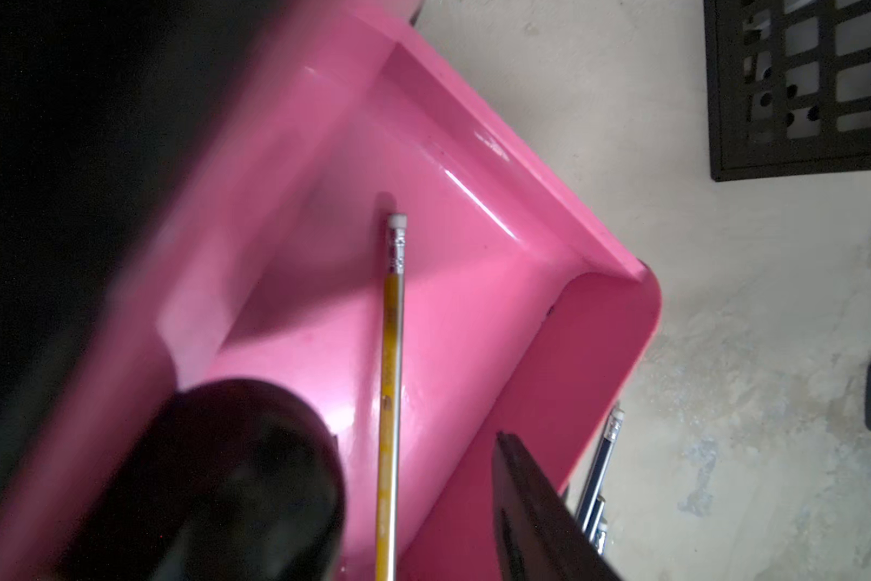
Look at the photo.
- From the wrist cam's point of view, where is the yellow pencil relative to the gripper's aim, horizontally and vertically?
(A) 0.9 cm left, 4.0 cm up (B) 0.9 cm left, 4.0 cm down
- (A) 0.9 cm left, 4.0 cm up
- what is distance of the yellow pencil to the camera
(A) 12.4 cm (B) 27.0 cm (C) 58.6 cm
- (A) 12.4 cm
